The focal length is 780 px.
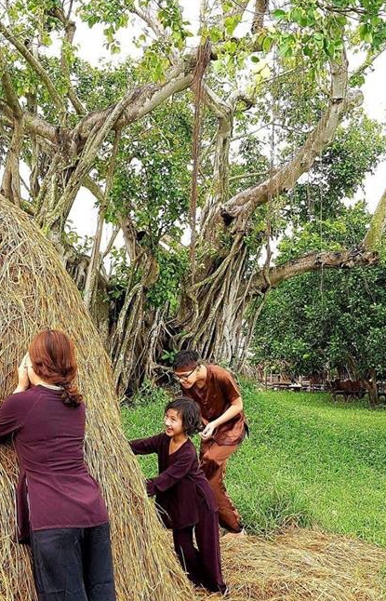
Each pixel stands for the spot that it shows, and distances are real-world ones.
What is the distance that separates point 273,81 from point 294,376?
1848 centimetres

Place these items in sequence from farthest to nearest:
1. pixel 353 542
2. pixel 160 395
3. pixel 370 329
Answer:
1. pixel 370 329
2. pixel 160 395
3. pixel 353 542

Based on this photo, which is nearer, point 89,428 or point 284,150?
point 89,428

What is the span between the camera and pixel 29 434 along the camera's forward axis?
10.1 ft

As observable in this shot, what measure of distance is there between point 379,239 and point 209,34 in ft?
17.8

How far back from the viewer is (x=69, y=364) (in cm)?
312

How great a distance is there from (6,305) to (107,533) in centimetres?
107

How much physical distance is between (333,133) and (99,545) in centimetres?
798

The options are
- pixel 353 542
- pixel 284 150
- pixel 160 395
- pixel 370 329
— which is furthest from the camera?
pixel 370 329

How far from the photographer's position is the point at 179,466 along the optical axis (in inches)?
168

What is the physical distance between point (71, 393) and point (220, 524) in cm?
300

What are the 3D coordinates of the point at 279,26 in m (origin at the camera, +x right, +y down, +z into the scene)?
(0.64, -2.02, 5.91)

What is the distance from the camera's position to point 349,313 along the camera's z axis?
1759cm

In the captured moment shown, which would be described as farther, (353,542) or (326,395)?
(326,395)

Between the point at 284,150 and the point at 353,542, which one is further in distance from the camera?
the point at 284,150

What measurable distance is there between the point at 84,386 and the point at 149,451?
3.07 ft

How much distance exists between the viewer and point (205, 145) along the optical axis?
1272 centimetres

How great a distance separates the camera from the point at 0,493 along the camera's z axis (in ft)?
10.2

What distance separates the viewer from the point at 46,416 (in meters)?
3.07

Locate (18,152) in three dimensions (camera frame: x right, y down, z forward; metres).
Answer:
(-1.88, -1.59, 8.42)

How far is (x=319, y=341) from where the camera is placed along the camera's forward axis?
18.6m

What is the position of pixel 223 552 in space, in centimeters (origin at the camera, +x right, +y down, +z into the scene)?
(21, 174, 531)

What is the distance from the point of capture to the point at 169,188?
10.5 meters
